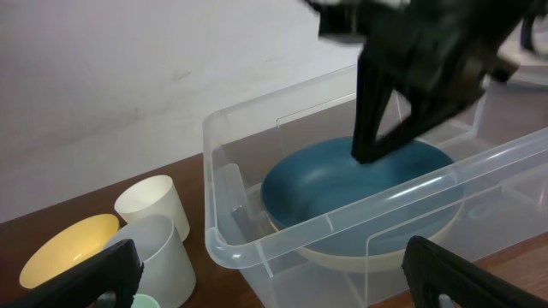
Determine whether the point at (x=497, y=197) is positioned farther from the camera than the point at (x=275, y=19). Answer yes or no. no
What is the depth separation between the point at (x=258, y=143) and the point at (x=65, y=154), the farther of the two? around 0.153m
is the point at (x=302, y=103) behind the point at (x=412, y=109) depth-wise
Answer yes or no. yes
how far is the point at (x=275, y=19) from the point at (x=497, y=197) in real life around 0.477m
